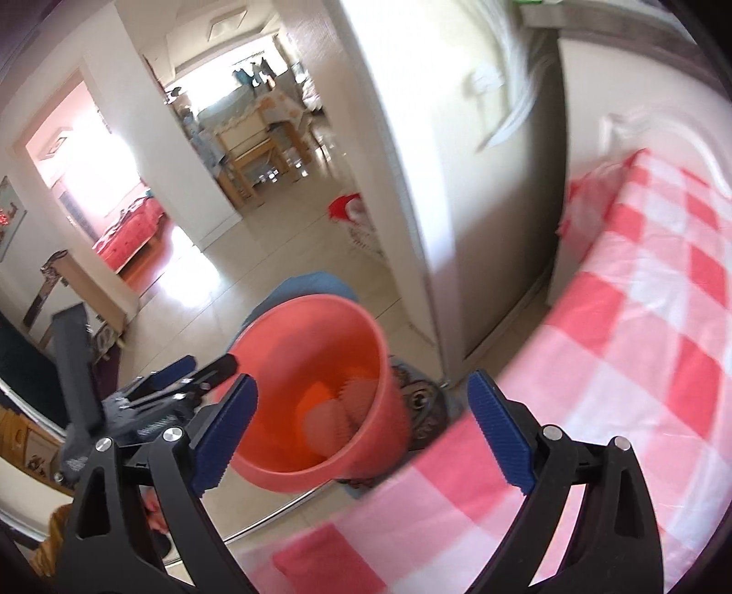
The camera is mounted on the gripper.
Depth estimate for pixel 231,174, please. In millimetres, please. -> Somewhere near 1904 millimetres.
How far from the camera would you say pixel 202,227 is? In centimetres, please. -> It's about 191.4 centimetres away.
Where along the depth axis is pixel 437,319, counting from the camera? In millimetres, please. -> Pixel 437,319 sits about 468 millimetres away.
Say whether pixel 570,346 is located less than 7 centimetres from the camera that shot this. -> No
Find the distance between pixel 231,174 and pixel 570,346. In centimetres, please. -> Somewhere around 235.1 centimetres.
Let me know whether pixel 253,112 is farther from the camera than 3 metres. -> No
